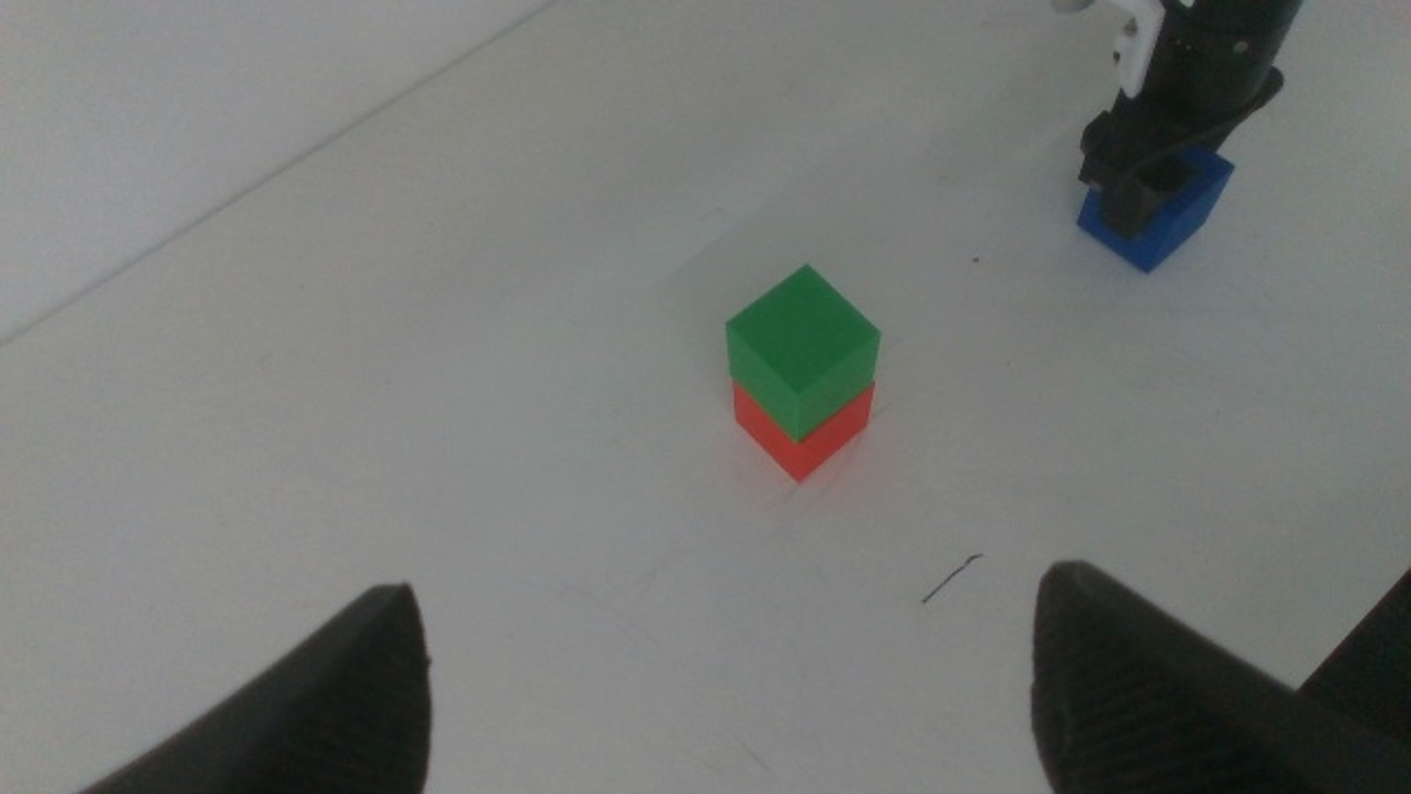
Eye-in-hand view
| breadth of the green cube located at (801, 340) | 6.2 cm |
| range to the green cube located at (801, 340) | 42.6 cm |
